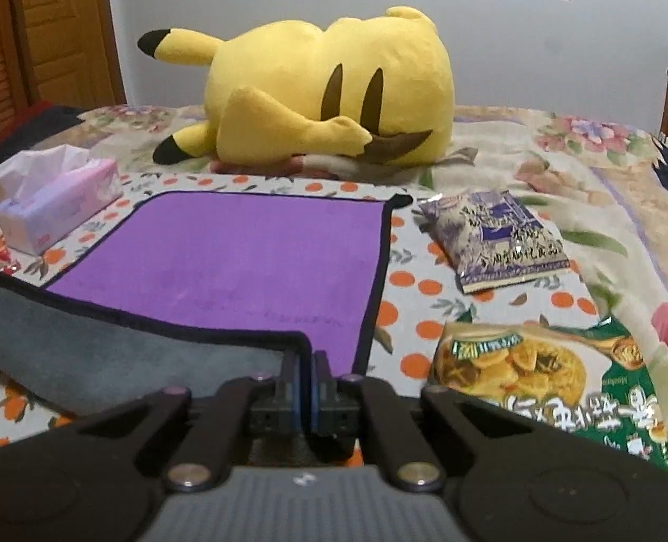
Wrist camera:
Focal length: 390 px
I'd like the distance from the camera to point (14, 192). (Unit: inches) It's roughly 13.2 inches from the lens.
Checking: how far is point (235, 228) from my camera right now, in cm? Its depth is about 38.6 centimeters.
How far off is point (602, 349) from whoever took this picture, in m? It's about 0.194 meters away.
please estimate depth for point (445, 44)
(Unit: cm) Somewhere near 131.2 centimeters.
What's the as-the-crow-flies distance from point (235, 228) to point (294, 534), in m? 0.363 meters
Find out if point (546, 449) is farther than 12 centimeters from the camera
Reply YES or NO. NO
